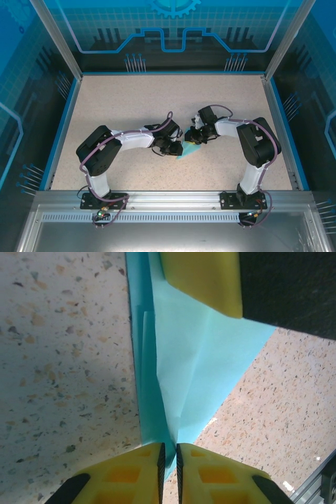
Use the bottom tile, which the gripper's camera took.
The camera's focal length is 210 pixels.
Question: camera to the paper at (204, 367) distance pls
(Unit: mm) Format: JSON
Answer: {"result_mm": 103}

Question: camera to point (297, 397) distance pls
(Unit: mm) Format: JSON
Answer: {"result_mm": 168}

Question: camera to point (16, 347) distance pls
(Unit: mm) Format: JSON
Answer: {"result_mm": 66}

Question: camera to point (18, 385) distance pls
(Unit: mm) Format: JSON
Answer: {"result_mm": 69}

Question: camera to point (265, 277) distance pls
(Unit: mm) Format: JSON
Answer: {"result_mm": 44}

